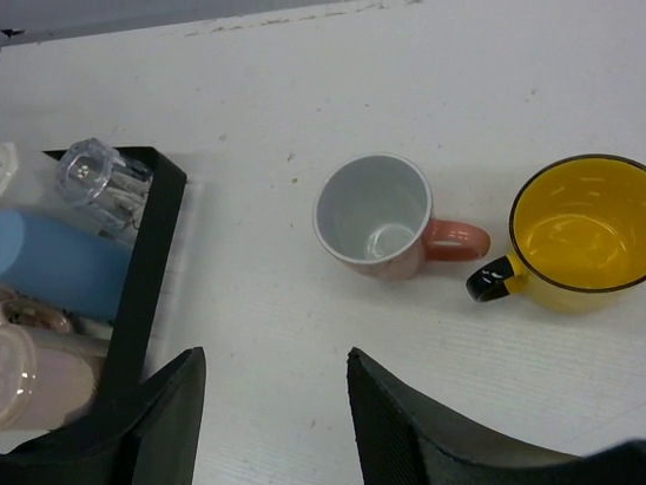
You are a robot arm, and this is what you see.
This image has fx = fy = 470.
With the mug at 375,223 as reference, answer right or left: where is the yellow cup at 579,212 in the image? right
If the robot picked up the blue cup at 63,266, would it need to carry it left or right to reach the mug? right
